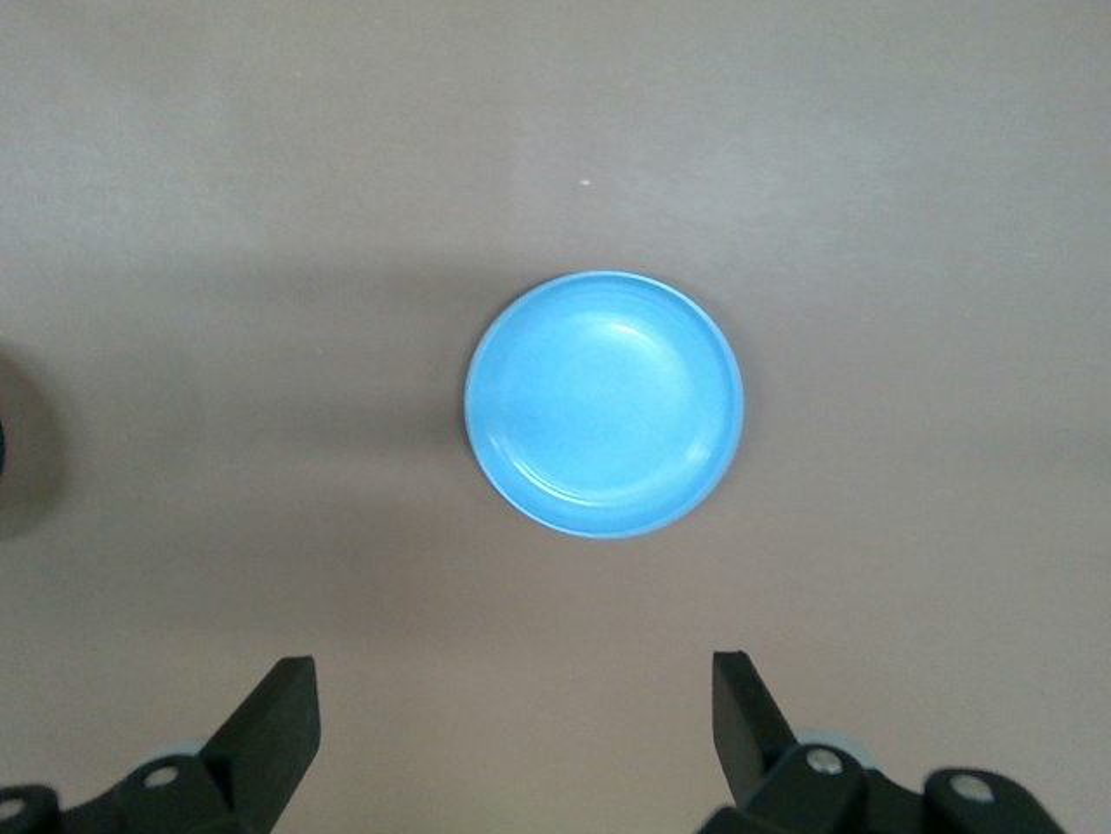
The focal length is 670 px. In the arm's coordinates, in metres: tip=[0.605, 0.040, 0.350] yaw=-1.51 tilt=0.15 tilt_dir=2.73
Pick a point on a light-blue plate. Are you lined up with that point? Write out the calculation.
Light-blue plate: at (603, 400)
Going straight down, the gripper lands at: (572, 386)
Error right in the image ≈ 0.021 m
Error up in the image ≈ -0.010 m
Image right, in the arm's axes = (cos(yaw), sin(yaw)) = (cos(-1.51), sin(-1.51)) = (0.061, -0.998)
Image up, in the arm's axes = (-sin(yaw), cos(yaw)) = (0.998, 0.061)
Move = error right × image right + error up × image up = 0.021 × (0.061, -0.998) + (-0.010) × (0.998, 0.061) = (-0.009, -0.022) m
Target = tip + move = (0.605, 0.040) + (-0.009, -0.022) = (0.596, 0.018) m
Length of the move = √((-0.009)² + (-0.022)²) = 0.024 m
Lined up (within 0.02 m)? 0.024 ≥ 0.02, so no
